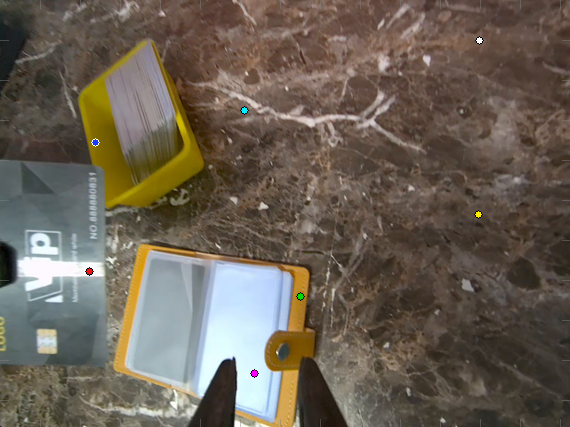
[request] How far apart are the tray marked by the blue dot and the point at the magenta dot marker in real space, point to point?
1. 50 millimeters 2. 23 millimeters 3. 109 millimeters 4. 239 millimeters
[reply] 4
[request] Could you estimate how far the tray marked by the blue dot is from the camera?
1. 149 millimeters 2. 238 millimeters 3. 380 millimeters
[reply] 2
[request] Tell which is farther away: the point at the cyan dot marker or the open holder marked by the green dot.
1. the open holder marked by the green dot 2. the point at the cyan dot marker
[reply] 2
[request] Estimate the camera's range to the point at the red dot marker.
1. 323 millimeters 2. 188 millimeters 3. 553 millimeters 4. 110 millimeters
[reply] 4
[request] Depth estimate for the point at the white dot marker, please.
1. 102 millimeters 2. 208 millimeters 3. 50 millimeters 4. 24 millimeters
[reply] 2
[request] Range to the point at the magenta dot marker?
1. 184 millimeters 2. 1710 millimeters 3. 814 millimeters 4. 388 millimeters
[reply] 1
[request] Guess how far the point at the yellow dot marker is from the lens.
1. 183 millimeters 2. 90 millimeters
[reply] 1
